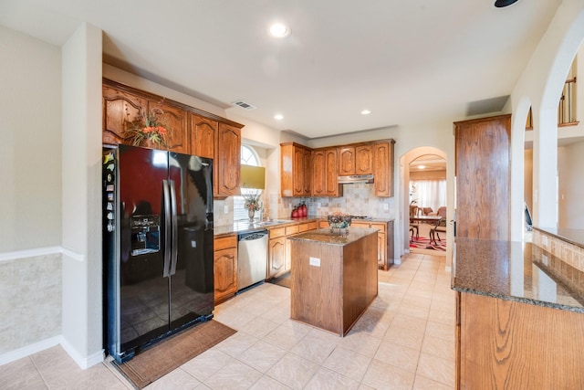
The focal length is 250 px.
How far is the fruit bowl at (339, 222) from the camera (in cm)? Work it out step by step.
Opposite edges: (327, 221), (351, 221)
Physical size ≈ 29.0 cm
Size in the image = 351 - 327 = 24 px
Depth = focal length * physical size / size in the image = 250 * 29.0 / 24 = 302.1 cm
